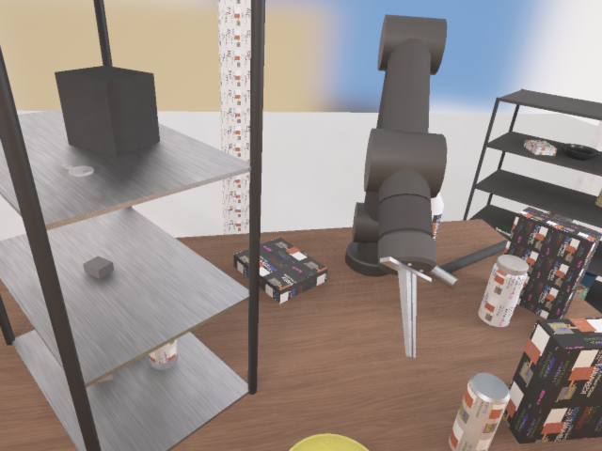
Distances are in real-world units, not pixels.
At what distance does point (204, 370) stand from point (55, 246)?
318mm

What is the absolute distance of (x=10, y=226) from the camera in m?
2.39

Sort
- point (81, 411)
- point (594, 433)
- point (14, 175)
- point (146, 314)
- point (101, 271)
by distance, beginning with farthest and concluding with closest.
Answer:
point (594, 433), point (101, 271), point (146, 314), point (81, 411), point (14, 175)

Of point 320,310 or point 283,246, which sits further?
point 283,246

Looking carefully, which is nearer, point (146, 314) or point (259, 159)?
point (259, 159)

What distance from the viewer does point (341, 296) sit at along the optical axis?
3.136 feet

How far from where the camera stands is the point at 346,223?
8.810 feet

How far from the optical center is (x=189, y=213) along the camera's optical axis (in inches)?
104.79

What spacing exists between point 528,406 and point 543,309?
0.36 metres

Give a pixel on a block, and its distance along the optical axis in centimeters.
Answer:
(98, 267), 62.7 centimeters

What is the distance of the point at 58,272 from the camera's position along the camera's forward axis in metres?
0.64

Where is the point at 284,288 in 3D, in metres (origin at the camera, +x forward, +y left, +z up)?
(0.908, 0.035, -0.134)

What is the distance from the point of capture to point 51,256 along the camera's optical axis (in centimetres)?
37.9

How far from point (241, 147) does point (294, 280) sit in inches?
48.41

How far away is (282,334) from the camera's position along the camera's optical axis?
33.04 inches

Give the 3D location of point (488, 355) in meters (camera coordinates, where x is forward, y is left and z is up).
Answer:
(0.823, -0.359, -0.249)

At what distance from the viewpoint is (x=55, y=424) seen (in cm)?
64.0

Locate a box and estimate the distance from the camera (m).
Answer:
(108, 109), 0.493 m

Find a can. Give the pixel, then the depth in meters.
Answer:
(479, 413), 0.580 meters

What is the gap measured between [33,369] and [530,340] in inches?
31.14
